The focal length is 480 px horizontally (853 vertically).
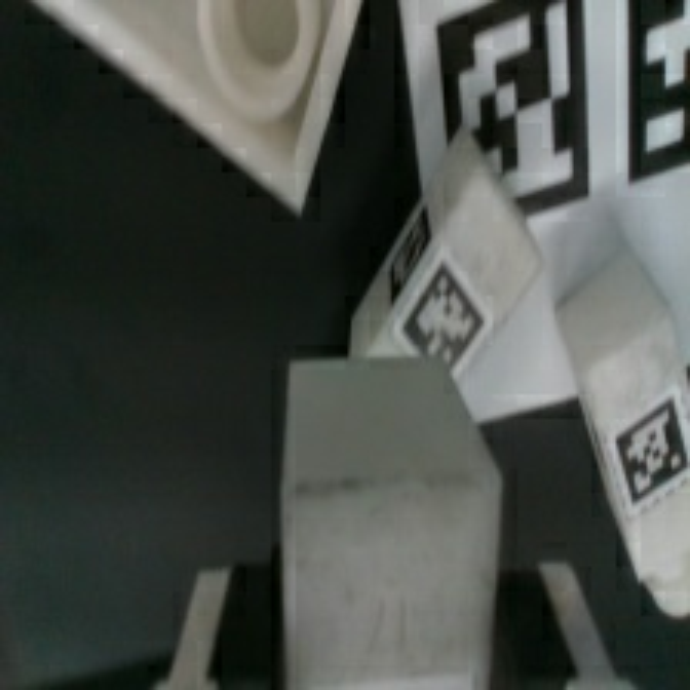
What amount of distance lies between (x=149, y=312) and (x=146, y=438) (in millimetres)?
38

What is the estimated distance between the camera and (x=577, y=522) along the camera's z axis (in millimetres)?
223

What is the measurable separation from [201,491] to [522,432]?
148mm

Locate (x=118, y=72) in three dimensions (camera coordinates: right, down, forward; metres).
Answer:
(-0.085, -0.056, 0.181)

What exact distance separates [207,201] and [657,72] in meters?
0.17

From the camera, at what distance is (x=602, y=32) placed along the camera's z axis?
0.17 m

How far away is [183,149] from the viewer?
0.19 meters

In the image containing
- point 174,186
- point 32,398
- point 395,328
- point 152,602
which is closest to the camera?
point 395,328

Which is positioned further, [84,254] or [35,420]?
[35,420]

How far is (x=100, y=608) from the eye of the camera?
25.6cm

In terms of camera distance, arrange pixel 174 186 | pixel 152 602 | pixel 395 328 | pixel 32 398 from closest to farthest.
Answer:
pixel 395 328
pixel 174 186
pixel 32 398
pixel 152 602

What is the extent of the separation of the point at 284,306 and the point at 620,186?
132mm

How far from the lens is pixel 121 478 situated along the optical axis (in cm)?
23.2

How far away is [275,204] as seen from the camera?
19.1 cm

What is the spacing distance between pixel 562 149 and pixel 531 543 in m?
0.11

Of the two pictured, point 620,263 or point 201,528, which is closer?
point 620,263

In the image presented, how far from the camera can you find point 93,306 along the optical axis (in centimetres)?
20.8

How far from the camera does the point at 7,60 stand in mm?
181

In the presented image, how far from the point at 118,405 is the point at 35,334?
0.04 metres

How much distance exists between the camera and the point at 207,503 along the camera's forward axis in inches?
9.20

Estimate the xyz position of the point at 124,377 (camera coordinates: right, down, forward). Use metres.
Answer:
(-0.100, 0.009, 0.217)

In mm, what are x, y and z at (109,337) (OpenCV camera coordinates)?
(-104, -1, 212)
